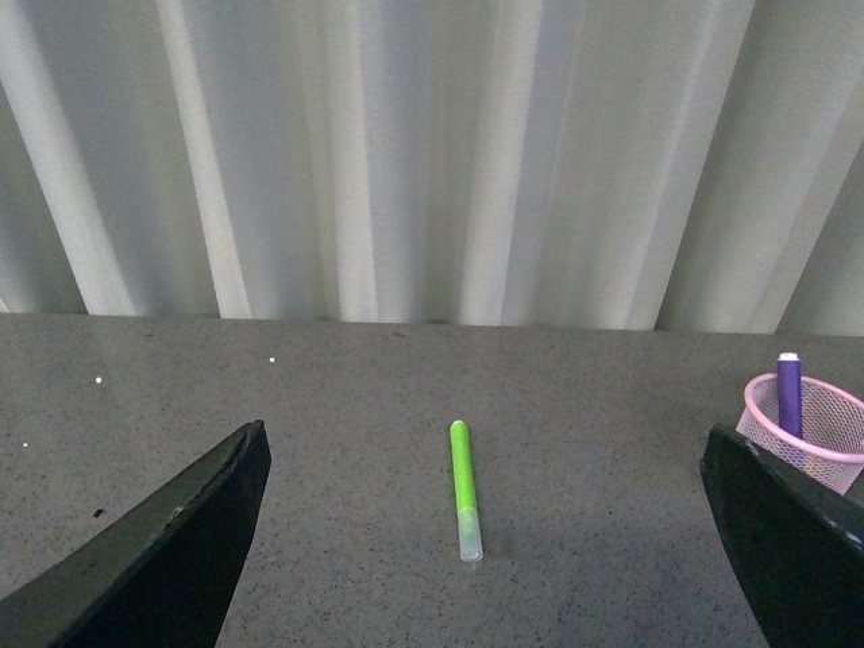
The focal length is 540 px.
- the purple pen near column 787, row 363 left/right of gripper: Right
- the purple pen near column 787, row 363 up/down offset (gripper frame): 6.2 inches down
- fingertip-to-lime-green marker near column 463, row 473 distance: 13.7 inches
